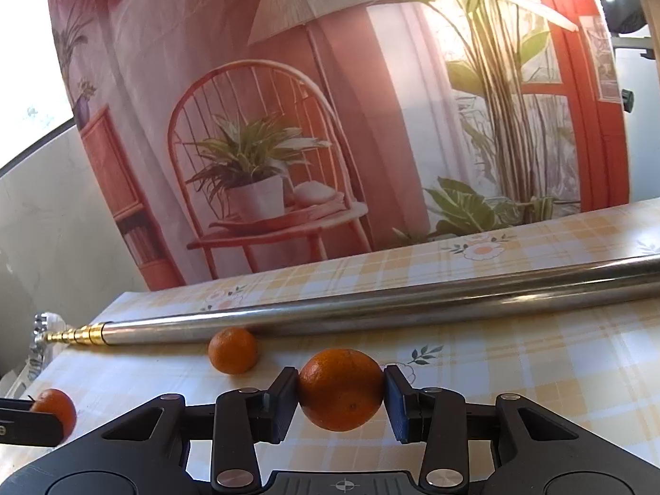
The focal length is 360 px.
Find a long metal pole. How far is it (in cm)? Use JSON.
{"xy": [585, 285], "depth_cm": 18.6}
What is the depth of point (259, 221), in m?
0.74
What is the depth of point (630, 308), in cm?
17.5
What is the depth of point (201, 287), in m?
0.46
